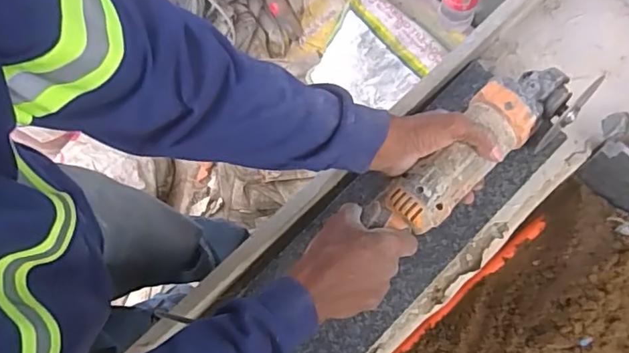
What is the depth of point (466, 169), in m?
0.54
